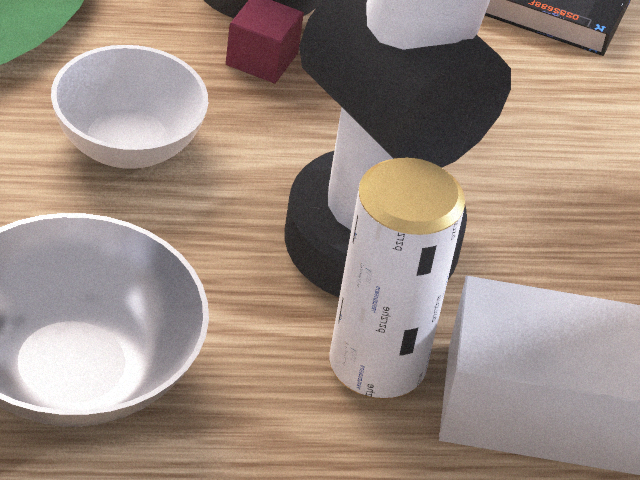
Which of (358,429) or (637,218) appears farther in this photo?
(637,218)

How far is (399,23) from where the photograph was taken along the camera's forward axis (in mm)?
987

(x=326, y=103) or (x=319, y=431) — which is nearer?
(x=319, y=431)

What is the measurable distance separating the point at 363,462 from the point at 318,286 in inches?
4.73

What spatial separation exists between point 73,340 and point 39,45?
0.246m

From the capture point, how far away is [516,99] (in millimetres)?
1232

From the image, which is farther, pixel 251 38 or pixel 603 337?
pixel 251 38

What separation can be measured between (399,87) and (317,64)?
0.197ft

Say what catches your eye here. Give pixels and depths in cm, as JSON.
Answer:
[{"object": "cube", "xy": [264, 39], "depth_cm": 119.6}, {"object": "bowl", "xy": [129, 104], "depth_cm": 118.0}]

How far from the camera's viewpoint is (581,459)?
102.9 centimetres

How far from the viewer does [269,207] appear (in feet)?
3.743

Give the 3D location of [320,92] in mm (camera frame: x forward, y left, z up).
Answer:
(1216, 0, 91)

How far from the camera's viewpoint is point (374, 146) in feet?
3.402

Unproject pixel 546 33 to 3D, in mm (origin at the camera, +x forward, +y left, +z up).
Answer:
(1280, -147, 134)

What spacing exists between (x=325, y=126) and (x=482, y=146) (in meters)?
0.096

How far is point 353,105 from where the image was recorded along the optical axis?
40.01 inches

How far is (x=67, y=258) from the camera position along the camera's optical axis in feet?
3.486

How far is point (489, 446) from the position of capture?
1031 mm
